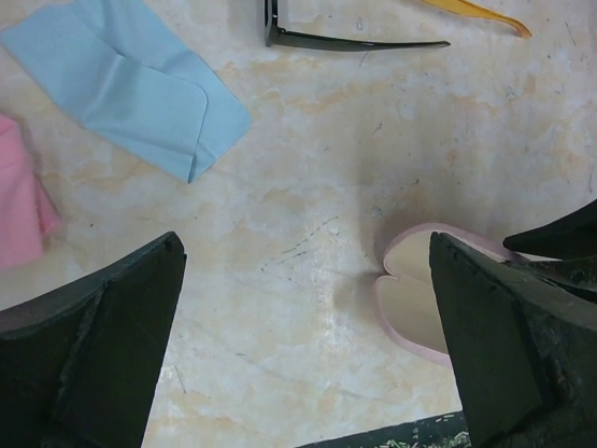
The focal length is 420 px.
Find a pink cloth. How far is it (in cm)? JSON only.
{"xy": [3, 210], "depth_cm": 22.1}
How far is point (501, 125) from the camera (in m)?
0.367
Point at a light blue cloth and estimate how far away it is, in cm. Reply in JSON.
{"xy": [99, 52], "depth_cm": 26.2}
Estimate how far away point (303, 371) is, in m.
0.298
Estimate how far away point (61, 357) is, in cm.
7.6
